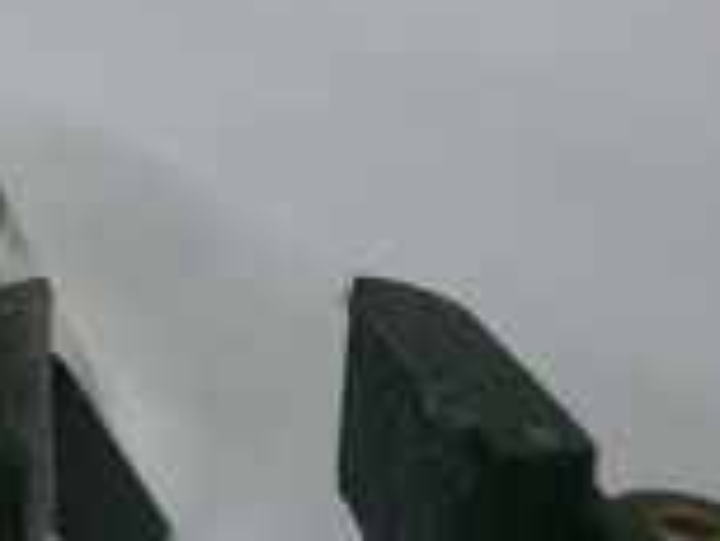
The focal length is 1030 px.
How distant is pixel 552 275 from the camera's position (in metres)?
0.221

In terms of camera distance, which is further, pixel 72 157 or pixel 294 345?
pixel 72 157

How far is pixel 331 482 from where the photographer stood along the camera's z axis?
19.6cm

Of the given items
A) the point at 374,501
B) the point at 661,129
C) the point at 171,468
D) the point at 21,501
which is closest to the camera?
the point at 21,501

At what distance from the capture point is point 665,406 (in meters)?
0.201

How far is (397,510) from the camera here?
3.65 inches

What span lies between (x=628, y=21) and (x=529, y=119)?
3.8 centimetres

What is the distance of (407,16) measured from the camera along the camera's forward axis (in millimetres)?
274

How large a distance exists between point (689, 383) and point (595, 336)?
1.8 cm

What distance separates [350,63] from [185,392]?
0.101 meters

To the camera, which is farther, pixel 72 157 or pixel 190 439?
pixel 72 157

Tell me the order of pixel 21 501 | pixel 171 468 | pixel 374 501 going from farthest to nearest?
1. pixel 171 468
2. pixel 374 501
3. pixel 21 501

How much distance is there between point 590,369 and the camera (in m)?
0.207

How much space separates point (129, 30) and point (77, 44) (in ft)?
0.050

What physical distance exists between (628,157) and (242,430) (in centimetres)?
10.2

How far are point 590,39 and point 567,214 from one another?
5.3cm

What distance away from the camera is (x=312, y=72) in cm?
26.5

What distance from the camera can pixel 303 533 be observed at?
0.623ft

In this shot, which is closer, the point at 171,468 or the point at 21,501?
the point at 21,501

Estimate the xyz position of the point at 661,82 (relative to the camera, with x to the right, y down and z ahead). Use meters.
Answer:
(0.064, -0.042, 0.251)

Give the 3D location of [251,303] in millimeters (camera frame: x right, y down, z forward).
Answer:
(-24, 7, 222)

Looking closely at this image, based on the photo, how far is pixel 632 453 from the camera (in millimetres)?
196

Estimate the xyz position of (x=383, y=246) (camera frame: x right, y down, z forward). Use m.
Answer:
(0.004, -0.005, 0.229)
